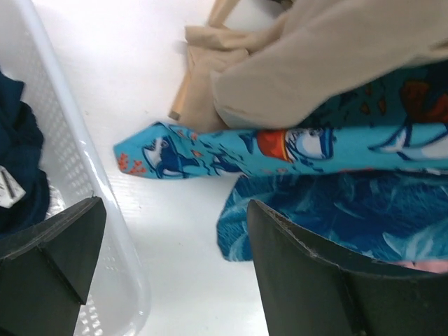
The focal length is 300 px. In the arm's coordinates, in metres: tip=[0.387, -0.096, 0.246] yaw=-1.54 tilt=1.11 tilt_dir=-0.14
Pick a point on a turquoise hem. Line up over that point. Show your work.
Turquoise hem: pixel (198, 150)
Going straight down, the gripper lands at: (120, 219)
Error right in the picture ≈ 0.078 m
Error up in the picture ≈ 0.079 m
Picture right, in the arm's axes = (cos(yaw), sin(yaw)) = (cos(-1.54), sin(-1.54)) = (0.031, -1.000)
Picture up, in the arm's axes = (-sin(yaw), cos(yaw)) = (1.000, 0.031)
Move = error right × picture right + error up × picture up = 0.078 × (0.031, -1.000) + 0.079 × (1.000, 0.031) = (0.081, -0.076) m
Goal = tip + move = (0.387, -0.096) + (0.081, -0.076) = (0.468, -0.172) m
Distance to move = √(0.081² + (-0.076)²) = 0.111 m
Already lined up (within 0.02 m)? 0.111 ≥ 0.02, so no
